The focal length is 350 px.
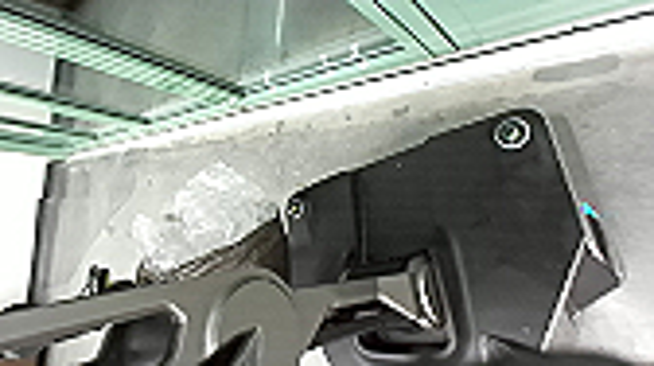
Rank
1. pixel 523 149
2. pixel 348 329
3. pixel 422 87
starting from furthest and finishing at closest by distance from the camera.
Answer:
1. pixel 422 87
2. pixel 523 149
3. pixel 348 329

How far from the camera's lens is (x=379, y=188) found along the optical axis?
0.853 m

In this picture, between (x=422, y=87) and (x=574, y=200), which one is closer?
(x=574, y=200)

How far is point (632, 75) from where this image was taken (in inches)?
29.77

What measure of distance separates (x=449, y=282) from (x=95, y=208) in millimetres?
2739

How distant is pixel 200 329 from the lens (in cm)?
29.5

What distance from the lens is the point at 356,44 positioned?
113.2cm

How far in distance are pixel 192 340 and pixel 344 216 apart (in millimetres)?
624

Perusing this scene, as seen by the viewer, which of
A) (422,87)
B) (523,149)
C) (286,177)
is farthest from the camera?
(286,177)

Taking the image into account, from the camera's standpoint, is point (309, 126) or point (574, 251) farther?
point (309, 126)

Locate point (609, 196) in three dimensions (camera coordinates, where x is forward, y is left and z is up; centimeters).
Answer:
(75.8, -60.9, -3.0)

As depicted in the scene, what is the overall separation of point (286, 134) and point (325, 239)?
2.134 ft

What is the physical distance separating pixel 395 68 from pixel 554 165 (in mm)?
654

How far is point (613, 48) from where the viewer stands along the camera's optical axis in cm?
78.3

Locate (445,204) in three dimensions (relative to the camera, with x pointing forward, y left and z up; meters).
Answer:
(0.713, -0.241, -0.043)

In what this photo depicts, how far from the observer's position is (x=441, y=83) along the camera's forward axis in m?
1.034

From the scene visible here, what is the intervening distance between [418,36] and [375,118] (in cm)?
30.9

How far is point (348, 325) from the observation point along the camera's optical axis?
47.4 centimetres

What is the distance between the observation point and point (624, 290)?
2.359 ft

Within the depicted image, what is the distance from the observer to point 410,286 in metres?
0.563

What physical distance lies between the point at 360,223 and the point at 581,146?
53.5 centimetres

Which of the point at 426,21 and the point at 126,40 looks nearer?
the point at 426,21

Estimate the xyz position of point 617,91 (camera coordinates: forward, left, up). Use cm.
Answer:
(77.1, -63.7, 20.1)
